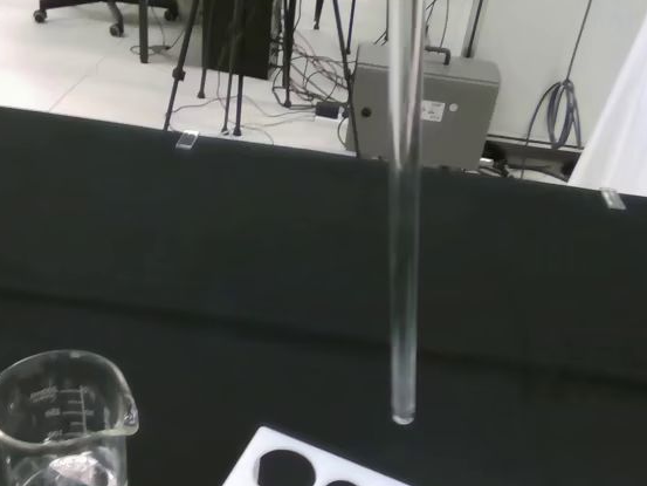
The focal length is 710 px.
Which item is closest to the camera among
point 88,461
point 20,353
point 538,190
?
point 88,461

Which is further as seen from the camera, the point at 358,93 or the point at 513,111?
the point at 513,111

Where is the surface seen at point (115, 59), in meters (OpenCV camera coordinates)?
(-0.846, -0.748, 2.903)

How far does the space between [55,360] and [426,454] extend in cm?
24.2

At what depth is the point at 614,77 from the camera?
2355mm

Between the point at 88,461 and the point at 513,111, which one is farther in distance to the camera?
the point at 513,111

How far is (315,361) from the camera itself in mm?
536

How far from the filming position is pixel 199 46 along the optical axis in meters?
2.978

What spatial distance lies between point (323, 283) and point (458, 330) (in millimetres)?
120

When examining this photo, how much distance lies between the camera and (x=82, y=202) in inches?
26.87

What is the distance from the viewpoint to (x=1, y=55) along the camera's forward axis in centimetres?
279.3

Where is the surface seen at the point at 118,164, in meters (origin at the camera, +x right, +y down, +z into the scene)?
(-0.216, -0.083, 0.754)

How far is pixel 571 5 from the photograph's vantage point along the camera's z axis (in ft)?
7.405

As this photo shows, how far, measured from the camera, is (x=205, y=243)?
0.649 m

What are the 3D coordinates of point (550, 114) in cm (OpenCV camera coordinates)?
(77.2, -44.0, 245.4)

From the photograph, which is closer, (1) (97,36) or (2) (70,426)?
(2) (70,426)

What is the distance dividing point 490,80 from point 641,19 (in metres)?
0.523

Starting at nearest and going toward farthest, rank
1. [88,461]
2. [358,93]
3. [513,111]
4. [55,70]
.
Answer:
[88,461] → [358,93] → [513,111] → [55,70]

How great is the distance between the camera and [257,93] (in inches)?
111.44

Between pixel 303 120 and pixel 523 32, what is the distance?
0.825 metres

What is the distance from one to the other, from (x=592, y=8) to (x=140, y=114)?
1.526m

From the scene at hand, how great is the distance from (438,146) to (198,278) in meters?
1.798

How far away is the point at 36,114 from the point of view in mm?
830
